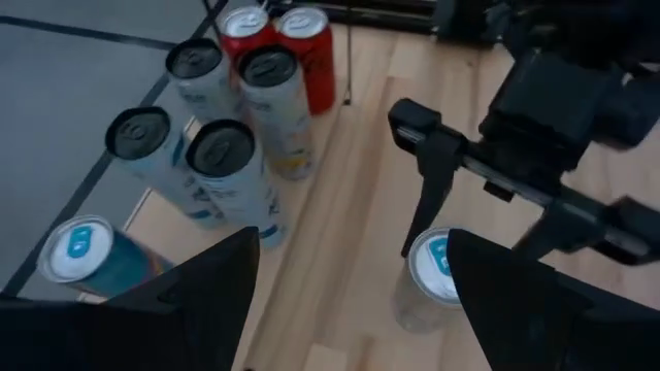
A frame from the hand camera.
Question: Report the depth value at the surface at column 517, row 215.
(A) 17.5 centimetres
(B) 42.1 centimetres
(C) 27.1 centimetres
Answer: B

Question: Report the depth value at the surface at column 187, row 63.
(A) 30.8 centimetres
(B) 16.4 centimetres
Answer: A

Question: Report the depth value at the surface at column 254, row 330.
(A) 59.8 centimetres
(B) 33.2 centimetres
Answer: B

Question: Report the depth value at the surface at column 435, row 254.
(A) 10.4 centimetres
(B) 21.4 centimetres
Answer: B

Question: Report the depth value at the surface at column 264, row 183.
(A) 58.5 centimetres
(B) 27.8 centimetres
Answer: B

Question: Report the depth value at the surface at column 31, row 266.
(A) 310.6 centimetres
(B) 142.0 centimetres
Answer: B

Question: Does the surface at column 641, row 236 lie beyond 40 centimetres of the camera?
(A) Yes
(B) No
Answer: B

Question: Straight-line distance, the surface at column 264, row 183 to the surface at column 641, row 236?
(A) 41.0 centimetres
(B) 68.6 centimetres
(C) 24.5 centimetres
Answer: C

